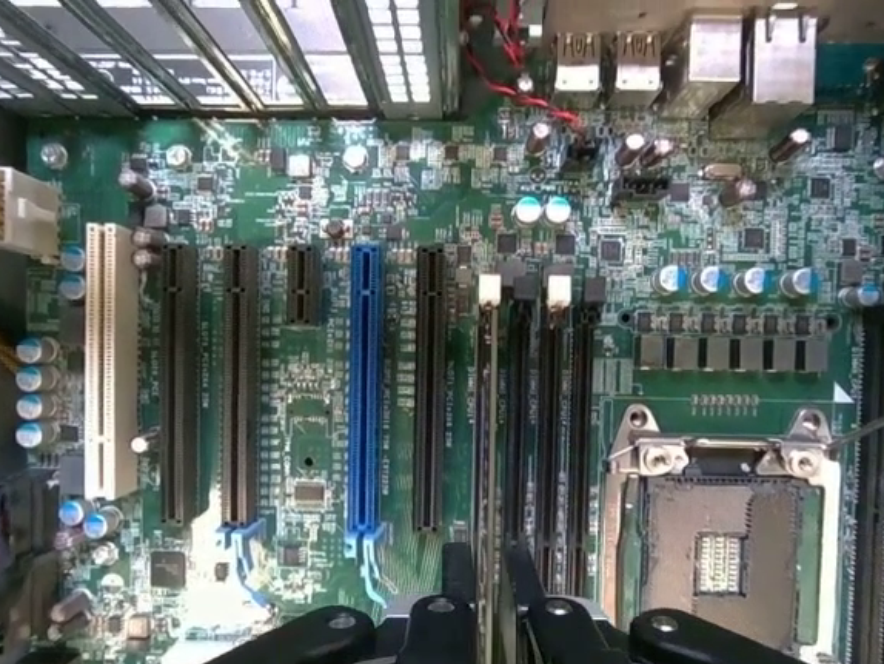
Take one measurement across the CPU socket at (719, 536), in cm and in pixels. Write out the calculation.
Actual size ≈ 7.8 cm
Endpoints: (600, 534), (839, 539)
Size in pixels = √((839 − 600)² + (539 − 534)²) = 239 px
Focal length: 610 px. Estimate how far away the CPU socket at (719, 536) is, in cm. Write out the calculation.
Distance from the camera = focal length × actual size ÷ size in pixels = 610 × 7.8 ÷ 239 = 19.9 cm
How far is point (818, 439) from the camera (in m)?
0.195
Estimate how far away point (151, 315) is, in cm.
19.9
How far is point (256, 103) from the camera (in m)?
0.188
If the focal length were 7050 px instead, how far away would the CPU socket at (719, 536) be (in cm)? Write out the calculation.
Distance from the camera = focal length × actual size ÷ size in pixels = 7050 × 7.8 ÷ 239 = 230.1 cm
